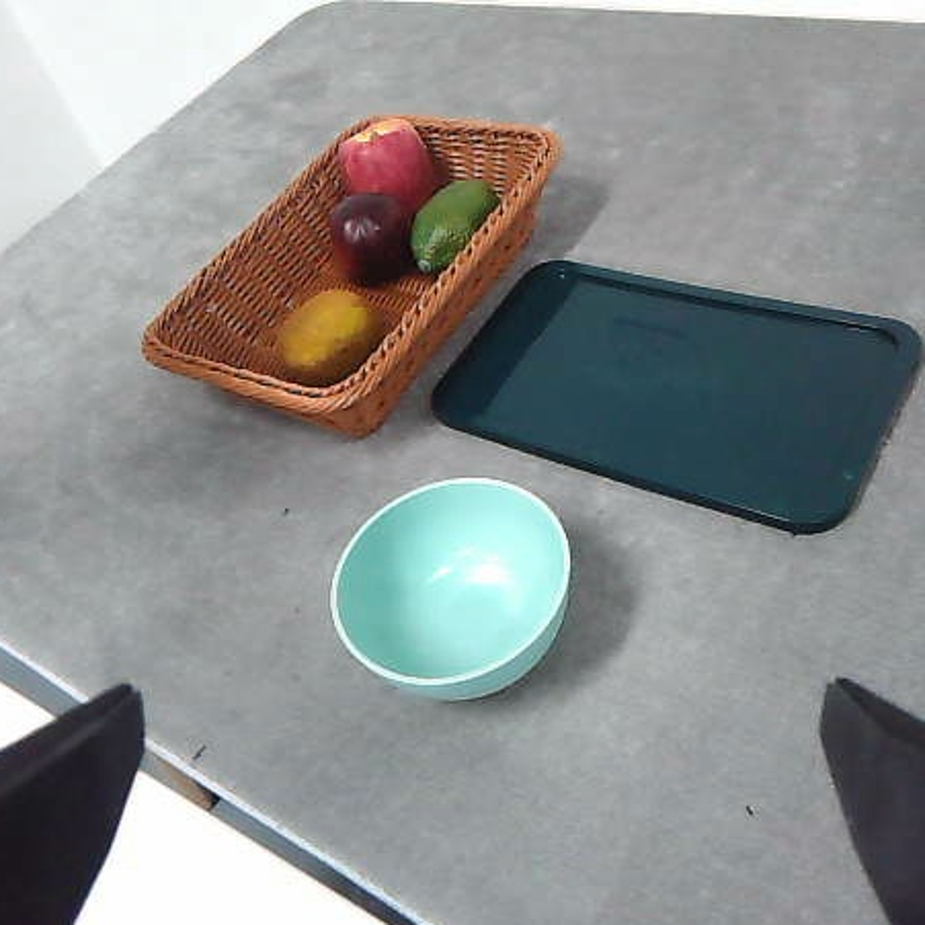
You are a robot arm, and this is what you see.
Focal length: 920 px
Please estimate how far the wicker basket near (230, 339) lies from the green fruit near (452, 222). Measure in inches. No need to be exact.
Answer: I get 7 in.
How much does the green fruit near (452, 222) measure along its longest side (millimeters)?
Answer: About 75 mm, I think.
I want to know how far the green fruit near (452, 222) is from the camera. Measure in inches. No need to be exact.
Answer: The camera is 25 in from the green fruit near (452, 222).
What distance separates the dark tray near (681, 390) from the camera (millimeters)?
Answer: 564 mm from the camera.
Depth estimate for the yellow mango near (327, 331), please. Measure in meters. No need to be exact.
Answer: It's 0.60 m away.
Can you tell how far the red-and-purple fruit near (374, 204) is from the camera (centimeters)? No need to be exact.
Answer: The camera is 65 cm from the red-and-purple fruit near (374, 204).
